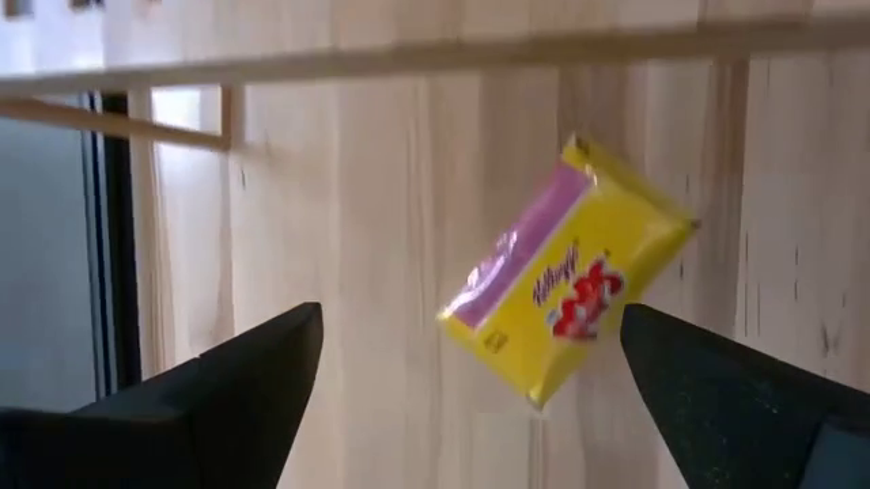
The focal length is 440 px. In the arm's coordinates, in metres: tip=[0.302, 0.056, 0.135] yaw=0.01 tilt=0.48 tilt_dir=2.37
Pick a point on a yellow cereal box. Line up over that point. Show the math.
Yellow cereal box: at (600, 232)
Where the gripper would land: (499, 310)
Offset right in the picture ≈ 0.028 m
Offset up in the picture ≈ 0.023 m
Picture right, in the arm's axes = (cos(yaw), sin(yaw)) = (cos(0.01), sin(0.01)) = (1.000, 0.010)
Picture up, in the arm's axes = (-sin(yaw), cos(yaw)) = (-0.010, 1.000)
Move = offset right * picture right + offset up * picture up = 0.028 * (1.000, 0.010) + 0.023 * (-0.010, 1.000) = (0.028, 0.023) m
New position = tip + move = (0.302, 0.056) + (0.028, 0.023) = (0.330, 0.079) m
Distance to move = sqrt(0.028^2 + 0.023^2) = 0.036 m
Lined up to begin with (within 0.02 m)? 0.036 >= 0.02, so no
